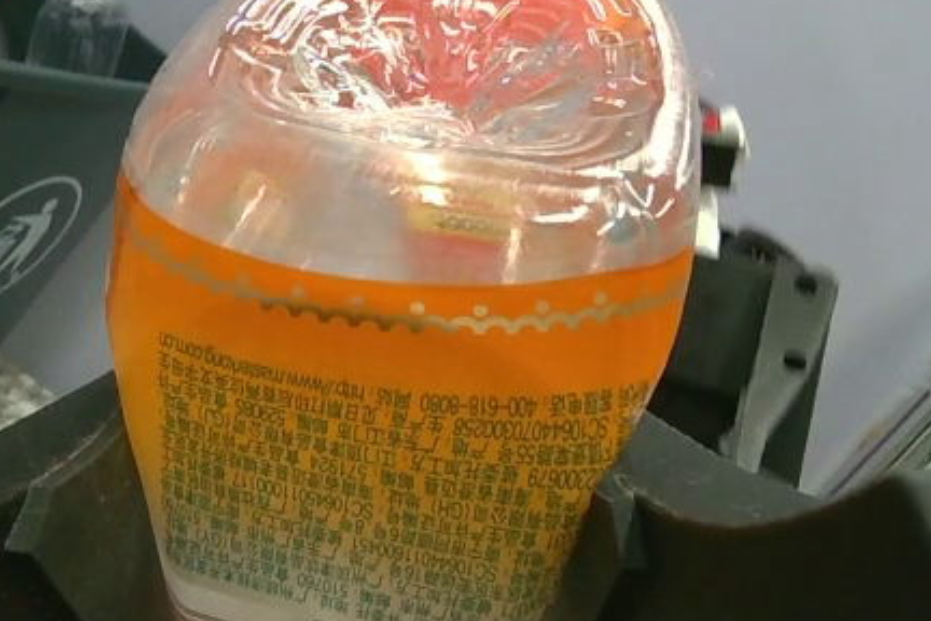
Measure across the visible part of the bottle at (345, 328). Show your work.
Actual size ≈ 5.8 cm
Edge pixels: (107, 323), (674, 337)
Apparent size = √((674 - 107)² + (337 - 323)²) = 567 px
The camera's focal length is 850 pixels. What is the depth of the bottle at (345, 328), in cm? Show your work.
Distance from the camera = focal length × actual size / apparent size = 850 × 5.8 / 567 = 8.7 cm
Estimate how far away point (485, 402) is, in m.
0.079
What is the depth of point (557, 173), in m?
0.083
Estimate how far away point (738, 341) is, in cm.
30.5
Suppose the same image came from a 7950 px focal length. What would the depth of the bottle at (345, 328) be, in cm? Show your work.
Distance from the camera = focal length × actual size / apparent size = 7950 × 5.8 / 567 = 81.3 cm
